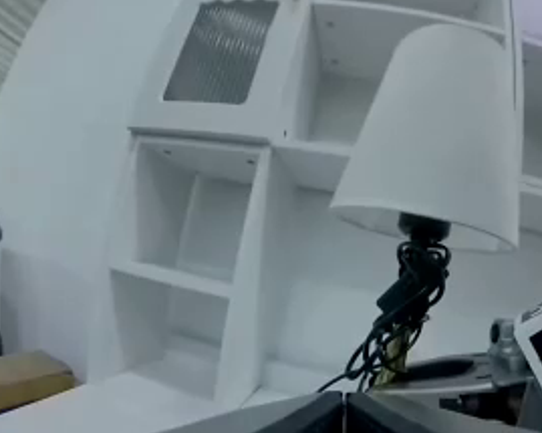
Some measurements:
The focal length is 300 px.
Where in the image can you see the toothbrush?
I can't see the toothbrush here.
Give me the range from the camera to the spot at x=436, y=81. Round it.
20 centimeters
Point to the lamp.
x=432, y=137
